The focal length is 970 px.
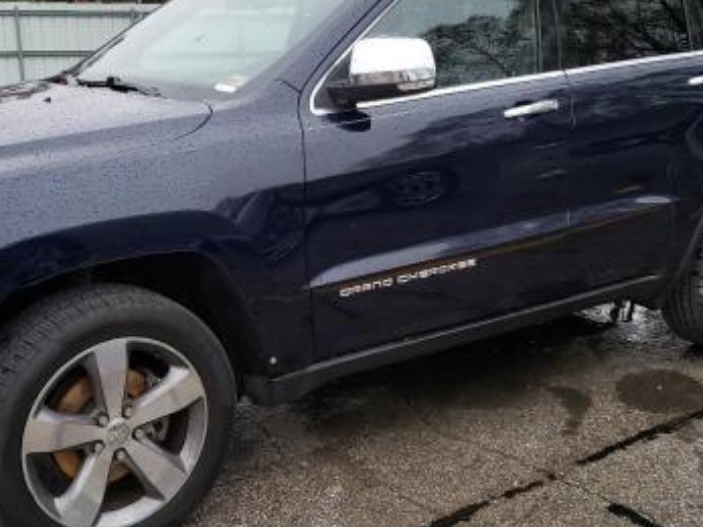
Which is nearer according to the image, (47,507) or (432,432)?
(47,507)

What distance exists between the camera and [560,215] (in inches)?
140

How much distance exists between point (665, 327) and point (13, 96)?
10.7 ft

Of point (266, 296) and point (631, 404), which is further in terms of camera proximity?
point (631, 404)

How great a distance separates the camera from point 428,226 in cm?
319

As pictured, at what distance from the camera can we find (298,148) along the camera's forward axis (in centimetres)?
293

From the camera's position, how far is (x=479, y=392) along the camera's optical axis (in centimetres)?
404

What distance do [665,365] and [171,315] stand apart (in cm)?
249

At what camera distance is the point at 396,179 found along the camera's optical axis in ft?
10.2

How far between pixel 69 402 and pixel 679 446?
84.1 inches

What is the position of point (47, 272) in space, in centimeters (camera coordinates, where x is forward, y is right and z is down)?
(255, -81, 2)

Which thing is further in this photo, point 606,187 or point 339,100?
point 606,187

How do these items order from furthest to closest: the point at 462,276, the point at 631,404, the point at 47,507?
the point at 631,404 > the point at 462,276 > the point at 47,507

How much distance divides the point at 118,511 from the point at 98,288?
2.18ft

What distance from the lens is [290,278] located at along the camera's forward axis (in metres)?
2.94

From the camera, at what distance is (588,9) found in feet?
12.3

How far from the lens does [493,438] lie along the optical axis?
3.62 m

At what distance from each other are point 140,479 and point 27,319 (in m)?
0.59

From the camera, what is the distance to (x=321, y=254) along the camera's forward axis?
2987 mm

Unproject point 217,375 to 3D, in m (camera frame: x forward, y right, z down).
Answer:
(2.87, -0.40, 0.33)

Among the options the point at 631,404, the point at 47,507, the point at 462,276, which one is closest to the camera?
the point at 47,507

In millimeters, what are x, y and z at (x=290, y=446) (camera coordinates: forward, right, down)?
(3567, -223, 666)

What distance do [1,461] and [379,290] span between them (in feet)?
4.10
